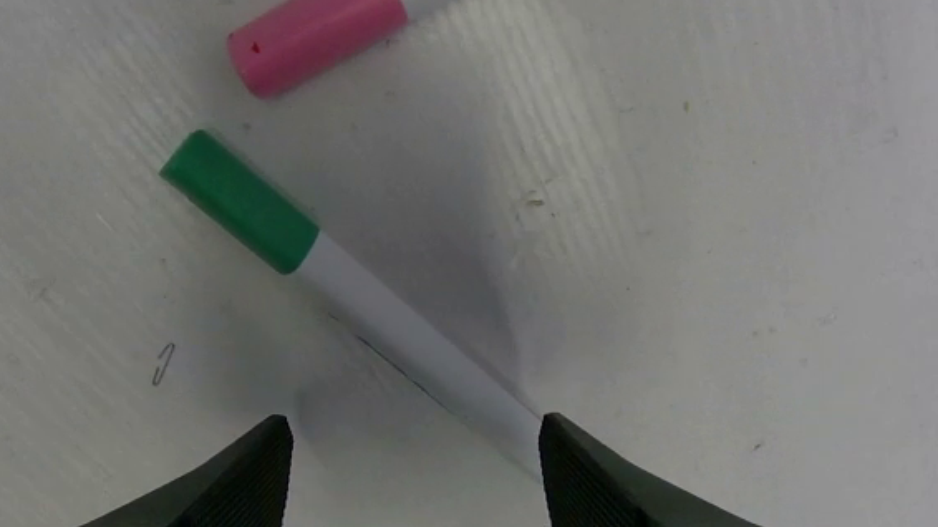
1. Find the left/right offset of the green-capped white pen at [375, 310] relative to the tips of the gripper. Reply in plain English.
The left-right offset of the green-capped white pen at [375, 310] with respect to the end effector is 0.3 in to the left.
2. Work out how far left or right the pink-capped pen at [358, 4] is from the claw. Reply in plain English.
The side offset from the fingertips to the pink-capped pen at [358, 4] works out to 0.4 in to the left.
3. What's the forward offset of the pink-capped pen at [358, 4] from the fingertips along the tool axis? Reply in plain English.
The along-axis distance from the fingertips to the pink-capped pen at [358, 4] works out to 1.2 in.
4. How far should the end effector advance along its axis to be level with the green-capped white pen at [375, 310]? Reply in plain English.
The axial distance from the jaws to the green-capped white pen at [375, 310] is 0.6 in.
